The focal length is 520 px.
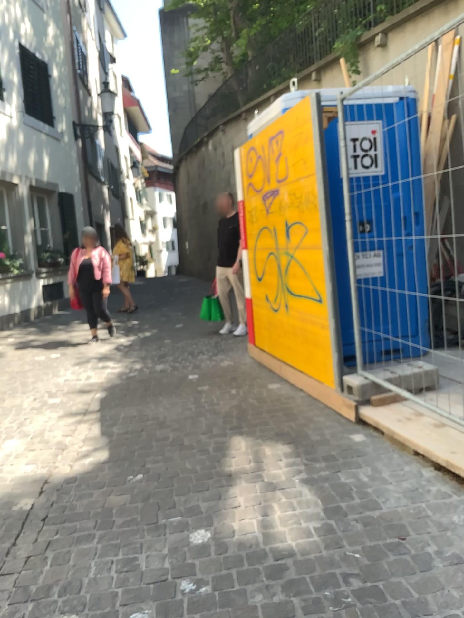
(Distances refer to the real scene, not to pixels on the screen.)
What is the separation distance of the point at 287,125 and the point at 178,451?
8.08 feet

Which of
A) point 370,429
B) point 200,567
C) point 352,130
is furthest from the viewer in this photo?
point 352,130

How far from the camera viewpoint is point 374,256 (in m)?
4.35

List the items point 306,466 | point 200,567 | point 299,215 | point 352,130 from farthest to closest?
point 352,130 → point 299,215 → point 306,466 → point 200,567

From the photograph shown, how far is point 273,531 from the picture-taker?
226 cm

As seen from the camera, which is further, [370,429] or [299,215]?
[299,215]

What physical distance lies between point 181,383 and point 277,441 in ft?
5.35

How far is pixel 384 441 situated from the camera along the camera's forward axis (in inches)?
119

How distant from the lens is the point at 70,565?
7.07ft

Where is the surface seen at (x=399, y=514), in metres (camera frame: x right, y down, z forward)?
(0.73, 0.91, 2.27)

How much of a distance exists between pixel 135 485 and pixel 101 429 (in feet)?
3.33

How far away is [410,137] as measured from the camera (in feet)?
14.0

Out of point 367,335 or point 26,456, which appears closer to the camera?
point 26,456

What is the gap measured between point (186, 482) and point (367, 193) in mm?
2767

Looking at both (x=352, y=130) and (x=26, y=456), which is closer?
(x=26, y=456)

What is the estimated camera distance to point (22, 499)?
9.07 feet

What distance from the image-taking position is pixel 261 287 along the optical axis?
16.1 ft

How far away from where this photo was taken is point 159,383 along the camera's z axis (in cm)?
473

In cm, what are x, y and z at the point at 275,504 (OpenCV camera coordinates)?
(20, 95, 247)

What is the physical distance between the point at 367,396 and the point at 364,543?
146 cm

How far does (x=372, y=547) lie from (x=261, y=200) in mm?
3218

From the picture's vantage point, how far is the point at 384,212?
4.31 m

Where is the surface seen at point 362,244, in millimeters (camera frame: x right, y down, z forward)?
(1083, -530, 4316)
